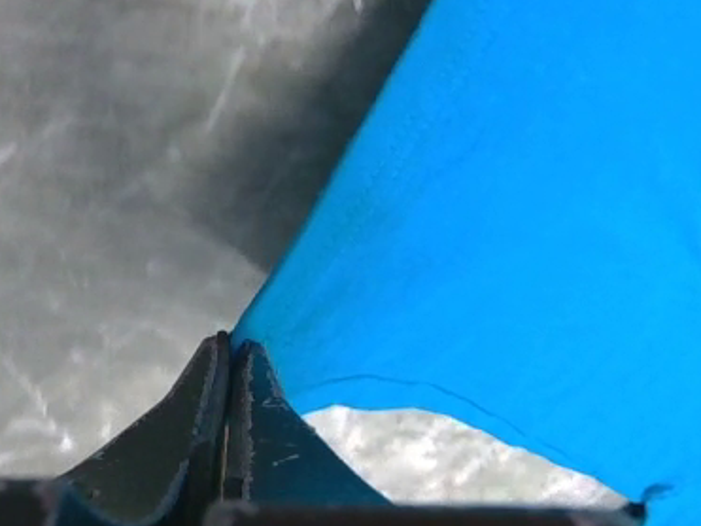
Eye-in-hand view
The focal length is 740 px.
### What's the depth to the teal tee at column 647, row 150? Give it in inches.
9.7 inches

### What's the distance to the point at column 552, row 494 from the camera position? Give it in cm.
39.5 centimeters

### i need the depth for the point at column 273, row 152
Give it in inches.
7.0 inches

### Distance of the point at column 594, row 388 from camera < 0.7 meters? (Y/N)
Y

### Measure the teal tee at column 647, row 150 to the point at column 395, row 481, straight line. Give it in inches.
6.4 inches

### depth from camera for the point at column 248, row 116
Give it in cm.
16.9 centimeters

